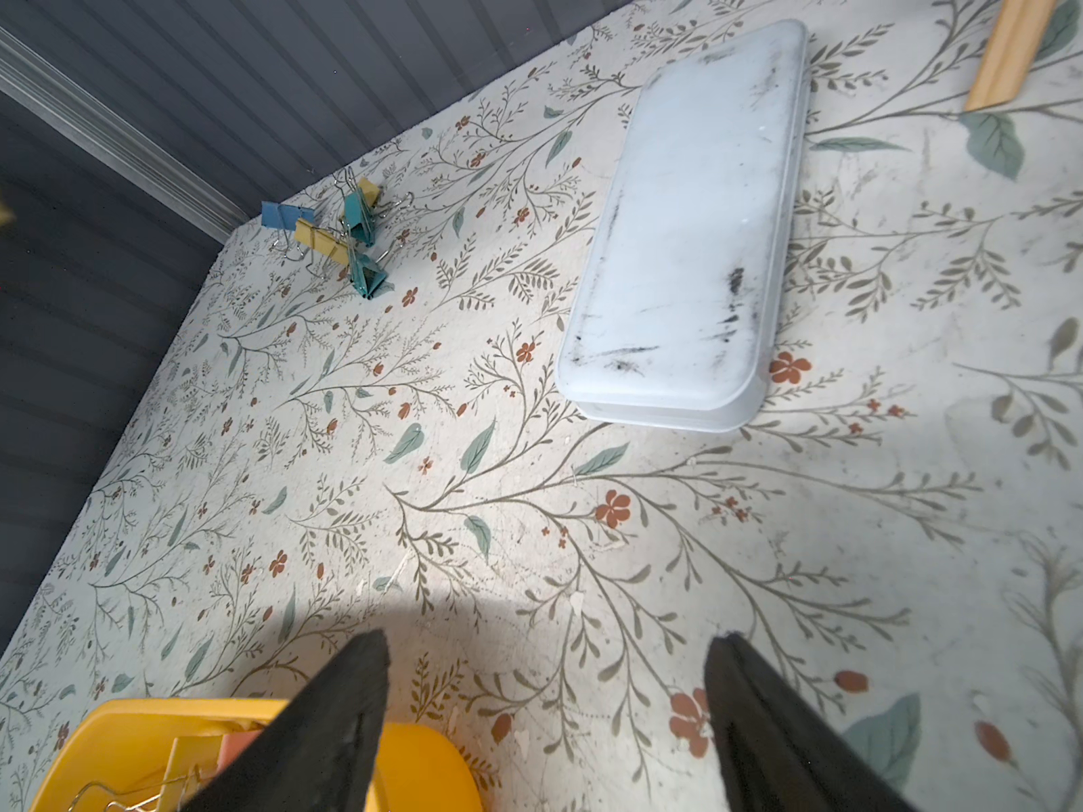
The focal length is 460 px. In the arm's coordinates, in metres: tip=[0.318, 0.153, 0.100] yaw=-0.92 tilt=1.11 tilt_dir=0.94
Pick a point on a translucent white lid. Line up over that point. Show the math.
Translucent white lid: pixel (688, 232)
Going straight down, the gripper lands at: (680, 678)
Offset right in the image ≈ 0.038 m
Offset up in the image ≈ 0.157 m
Image right, in the arm's axes = (cos(yaw), sin(yaw)) = (cos(-0.92), sin(-0.92)) = (0.606, -0.796)
Image up, in the arm's axes = (-sin(yaw), cos(yaw)) = (0.796, 0.606)
Move = offset right × image right + offset up × image up = 0.038 × (0.606, -0.796) + 0.157 × (0.796, 0.606) = (0.148, 0.065) m
New position = tip + move = (0.318, 0.153) + (0.148, 0.065) = (0.466, 0.218) m
Distance to move = √(0.148² + 0.065²) = 0.162 m
Lined up before moving (within 0.02 m)? 0.162 ≥ 0.02, so no
